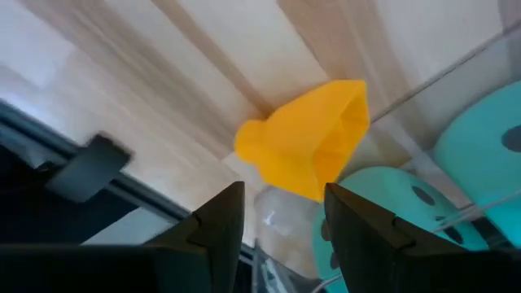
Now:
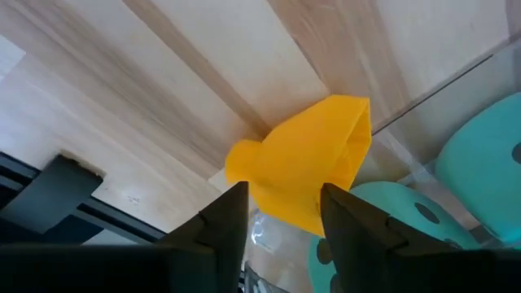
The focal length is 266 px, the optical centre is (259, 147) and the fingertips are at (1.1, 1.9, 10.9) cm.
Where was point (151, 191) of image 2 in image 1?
[173, 169]
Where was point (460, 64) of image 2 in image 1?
[454, 58]
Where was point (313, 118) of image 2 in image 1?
[314, 101]
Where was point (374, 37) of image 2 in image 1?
[372, 31]
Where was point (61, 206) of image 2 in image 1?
[97, 180]
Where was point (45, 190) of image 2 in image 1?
[84, 166]
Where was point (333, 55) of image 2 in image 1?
[333, 46]
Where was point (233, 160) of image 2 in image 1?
[242, 139]
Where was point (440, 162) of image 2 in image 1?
[438, 149]
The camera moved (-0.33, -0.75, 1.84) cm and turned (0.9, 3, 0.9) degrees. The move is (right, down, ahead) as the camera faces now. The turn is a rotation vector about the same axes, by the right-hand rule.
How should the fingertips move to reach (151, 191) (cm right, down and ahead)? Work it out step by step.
In image 1: (173, 169)
Lens distortion: small
Corrected for the turn = (173, 169) rotated by (-0.9, -3, -0.9) degrees = (158, 175)
Shift in y = 175 - 191 = -16 px
Pixels from centre = 175 - 147 = 28 px
Depth = (focal length × move down - pixels from centre × move ahead) / shift = (266 × (-0.75) - 28 × 1.84) / (-16) = (-199.5 - 51.52) / (-16) = -251.02 / (-16) = 15.7 cm
Right of the camera = (x - centre x) × depth / focal length = (151 - 259) × 15.7 / 266 = -6.4 cm
Down from the camera = (y - centre y) × depth / focal length = (191 - 147) × 15.7 / 266 = 2.6 cm
Offset = (right, down, depth) - fingertips = (-6.4, 2.6, 15.7) - (1.1, 1.9, 10.9) = (-7.5, 0.7, 4.8) cm
If I closed now, would that point be between the fingertips? no
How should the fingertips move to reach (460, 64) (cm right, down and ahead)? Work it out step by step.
In image 1: (454, 58)
Lens distortion: small
Corrected for the turn = (454, 58) rotated by (-0.9, -3, -0.9) degrees = (431, 63)
Shift in x = 431 - 460 = -29 px
Pixels from centre = 431 - 259 = 172 px
Depth = (focal length × move right - pixels from centre × move ahead) / shift = (266 × (-0.33) - 172 × 1.84) / (-29) = (-87.78 - 316.48) / (-29) = -404.26 / (-29) = 13.9 cm
Right of the camera = (x - centre x) × depth / focal length = (460 - 259) × 13.9 / 266 = 10.5 cm
Down from the camera = (y - centre y) × depth / focal length = (64 - 147) × 13.9 / 266 = -4.3 cm
Offset = (right, down, depth) - fingertips = (10.5, -4.3, 13.9) - (1.1, 1.9, 10.9) = (9.4, -6.2, 3.0) cm
If I closed now, would that point be between the fingertips? no
